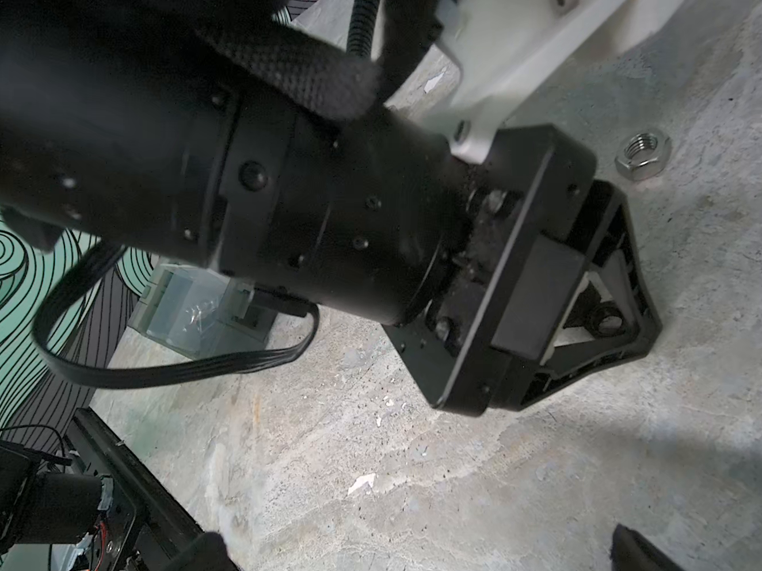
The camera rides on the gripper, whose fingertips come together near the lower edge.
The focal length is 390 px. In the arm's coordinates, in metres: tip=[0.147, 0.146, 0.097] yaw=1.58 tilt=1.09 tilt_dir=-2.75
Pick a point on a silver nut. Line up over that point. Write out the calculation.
Silver nut: at (643, 155)
Spot straight below the gripper: (543, 553)
Offset right in the picture ≈ 0.080 m
Offset up in the picture ≈ 0.162 m
Picture right, in the arm's axes = (cos(yaw), sin(yaw)) = (cos(1.58), sin(1.58)) = (-0.009, 1.000)
Picture up, in the arm's axes = (-sin(yaw), cos(yaw)) = (-1.000, -0.009)
Move = offset right × picture right + offset up × picture up = 0.080 × (-0.009, 1.000) + 0.162 × (-1.000, -0.009) = (-0.163, 0.079) m
New position = tip + move = (0.147, 0.146) + (-0.163, 0.079) = (-0.016, 0.225) m
Length of the move = √((-0.163)² + 0.079²) = 0.181 m
Lined up before the move (within 0.02 m)? 0.181 ≥ 0.02, so no
